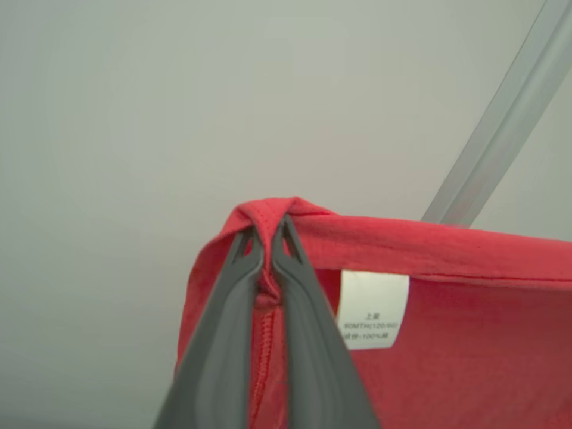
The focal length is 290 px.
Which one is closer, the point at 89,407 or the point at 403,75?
the point at 403,75

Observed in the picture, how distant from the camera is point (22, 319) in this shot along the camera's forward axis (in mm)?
307

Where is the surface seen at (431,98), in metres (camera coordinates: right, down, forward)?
(0.144, -0.115, 0.298)

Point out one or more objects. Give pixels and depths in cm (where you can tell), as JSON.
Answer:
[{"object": "slanted aluminium bar", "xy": [516, 101], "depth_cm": 32.3}, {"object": "white printed care label", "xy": [372, 309]}, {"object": "soft red-and-white knit garment", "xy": [469, 345]}]

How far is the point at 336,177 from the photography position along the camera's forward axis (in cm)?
31.0

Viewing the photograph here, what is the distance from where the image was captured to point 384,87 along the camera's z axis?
0.929 ft

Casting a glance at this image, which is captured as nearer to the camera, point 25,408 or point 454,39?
point 454,39

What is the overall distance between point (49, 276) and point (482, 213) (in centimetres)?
50.9

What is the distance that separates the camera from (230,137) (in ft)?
0.89

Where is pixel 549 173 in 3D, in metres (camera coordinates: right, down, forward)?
(0.316, -0.049, 0.369)

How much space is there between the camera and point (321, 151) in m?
0.29

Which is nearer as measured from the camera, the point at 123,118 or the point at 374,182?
the point at 123,118

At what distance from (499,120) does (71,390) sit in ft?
2.04

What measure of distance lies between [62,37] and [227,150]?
168mm

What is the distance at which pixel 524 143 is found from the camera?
347 mm

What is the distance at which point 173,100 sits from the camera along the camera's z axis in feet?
0.82

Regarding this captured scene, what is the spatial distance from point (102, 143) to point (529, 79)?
1.441 ft

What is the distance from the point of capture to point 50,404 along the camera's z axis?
0.36m
